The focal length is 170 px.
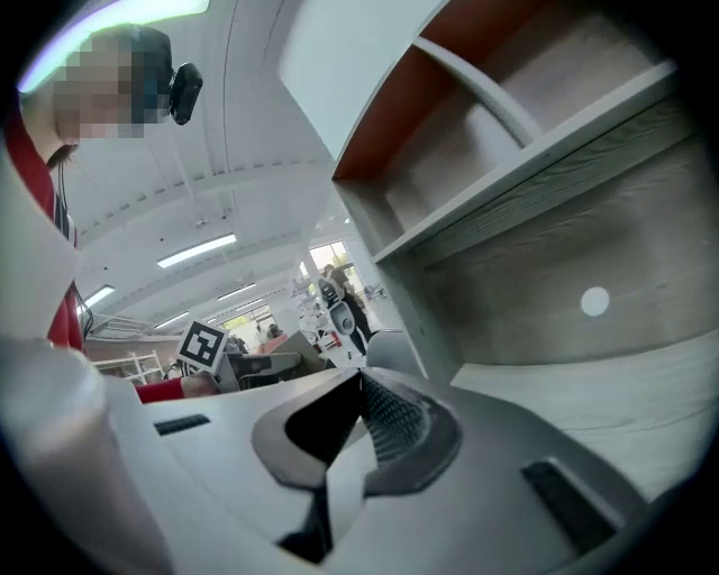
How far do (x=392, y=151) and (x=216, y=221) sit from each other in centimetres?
289.3

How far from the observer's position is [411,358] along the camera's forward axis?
549mm

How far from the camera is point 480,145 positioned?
197mm

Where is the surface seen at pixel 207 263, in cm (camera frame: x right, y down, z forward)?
(-305.4, -44.8, 270.1)

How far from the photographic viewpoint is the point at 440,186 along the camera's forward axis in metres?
0.28

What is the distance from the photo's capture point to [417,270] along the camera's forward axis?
1.257ft

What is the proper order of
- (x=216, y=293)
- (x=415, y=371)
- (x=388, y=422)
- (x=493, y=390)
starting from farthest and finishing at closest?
1. (x=216, y=293)
2. (x=415, y=371)
3. (x=493, y=390)
4. (x=388, y=422)

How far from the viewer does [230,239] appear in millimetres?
2076

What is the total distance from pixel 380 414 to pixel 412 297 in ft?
0.98

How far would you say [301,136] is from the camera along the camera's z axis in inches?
60.54

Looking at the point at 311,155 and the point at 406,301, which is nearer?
the point at 406,301

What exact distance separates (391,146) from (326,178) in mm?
2429

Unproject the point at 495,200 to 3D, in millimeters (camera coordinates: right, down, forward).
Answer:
(211, -134, 209)

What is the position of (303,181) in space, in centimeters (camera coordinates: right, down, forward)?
(-86.9, -159.7, 229.4)

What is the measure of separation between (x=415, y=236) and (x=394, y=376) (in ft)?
0.65

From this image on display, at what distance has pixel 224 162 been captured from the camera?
1.30m

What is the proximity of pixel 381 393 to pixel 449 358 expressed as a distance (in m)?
0.37

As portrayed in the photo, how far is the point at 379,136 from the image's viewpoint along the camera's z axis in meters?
0.26

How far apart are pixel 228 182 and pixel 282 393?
7.687 feet

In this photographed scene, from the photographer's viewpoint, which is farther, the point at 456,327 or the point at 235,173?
the point at 235,173

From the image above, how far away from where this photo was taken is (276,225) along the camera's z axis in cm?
302.5

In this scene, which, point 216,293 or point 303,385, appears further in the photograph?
point 216,293

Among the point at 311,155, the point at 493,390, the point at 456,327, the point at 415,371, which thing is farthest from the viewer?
the point at 311,155
